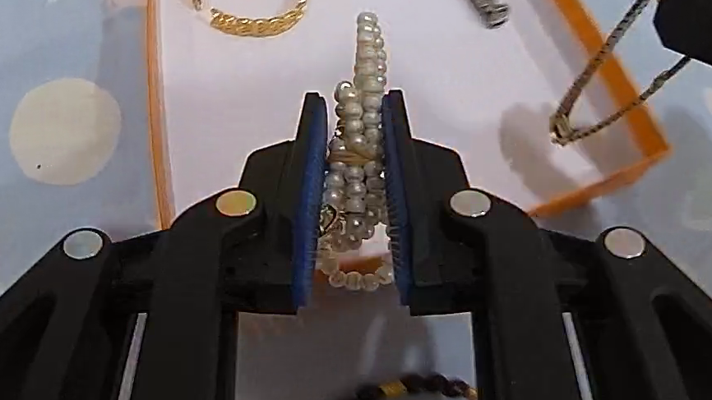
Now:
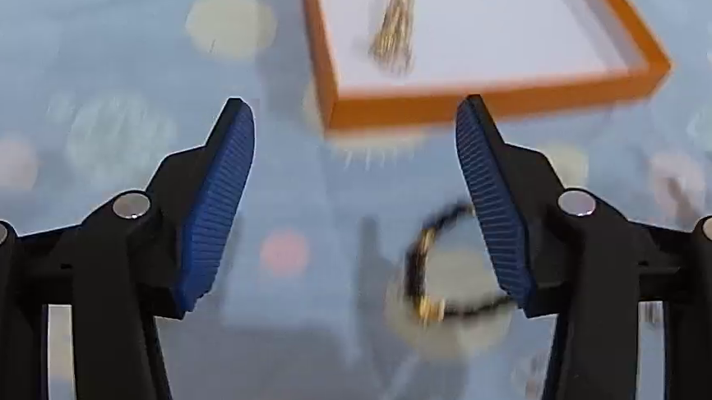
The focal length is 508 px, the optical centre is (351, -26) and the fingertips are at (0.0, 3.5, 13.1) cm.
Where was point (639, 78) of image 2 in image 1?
[630, 171]
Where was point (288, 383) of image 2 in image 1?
out of view
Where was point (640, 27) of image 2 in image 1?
[618, 73]
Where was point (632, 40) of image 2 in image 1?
[610, 95]
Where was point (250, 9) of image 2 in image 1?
[86, 101]
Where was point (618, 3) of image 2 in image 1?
[588, 35]
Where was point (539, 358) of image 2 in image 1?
out of view
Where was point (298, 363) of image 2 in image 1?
out of view
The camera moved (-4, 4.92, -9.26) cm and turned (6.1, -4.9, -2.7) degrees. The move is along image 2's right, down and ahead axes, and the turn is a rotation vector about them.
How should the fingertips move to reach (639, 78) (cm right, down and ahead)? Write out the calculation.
Match in image 1: (630, 171)
Lens distortion: too large to triangulate
Depth ≈ 25.2 cm
Right of the camera ≈ 16.5 cm
Down from the camera ≈ 5.9 cm
From the fingertips = (right, down, depth) - fingertips = (16.5, 5.9, 25.2) - (0.0, 3.5, 13.1) = (16.5, 2.4, 12.1) cm
Is that point where the fingertips would close? no
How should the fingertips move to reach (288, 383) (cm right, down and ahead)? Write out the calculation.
Match in image 1: out of view, so can't triangulate
Depth ≈ 13.7 cm
Right of the camera ≈ -2.2 cm
Down from the camera ≈ 14.7 cm
From the fingertips = (right, down, depth) - fingertips = (-2.2, 14.7, 13.7) - (0.0, 3.5, 13.1) = (-2.2, 11.2, 0.6) cm
Is that point where the fingertips would close? no
